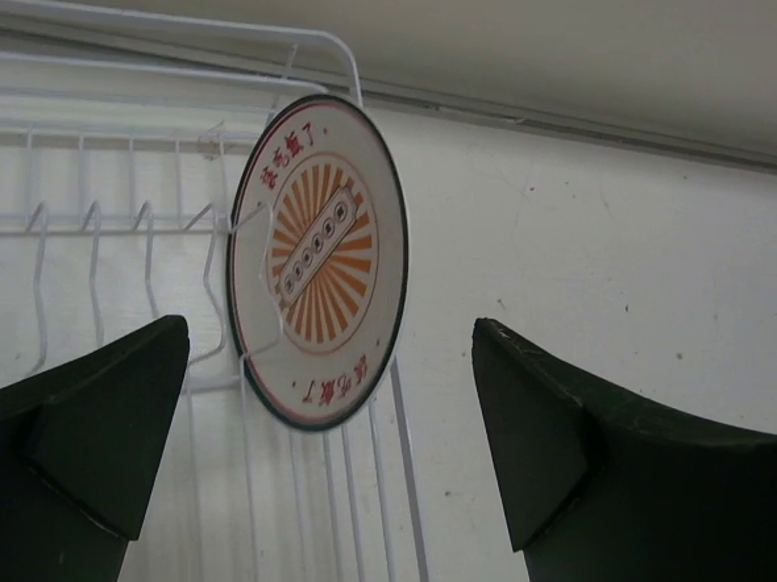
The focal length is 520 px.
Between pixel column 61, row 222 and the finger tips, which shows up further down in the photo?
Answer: the finger tips
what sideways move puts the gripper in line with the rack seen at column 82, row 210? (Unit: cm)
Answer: left: 17.2 cm
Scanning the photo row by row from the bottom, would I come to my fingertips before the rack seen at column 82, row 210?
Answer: yes
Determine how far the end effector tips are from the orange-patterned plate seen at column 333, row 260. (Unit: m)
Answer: 0.126 m
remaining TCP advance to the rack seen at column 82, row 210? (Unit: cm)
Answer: 16.6 cm
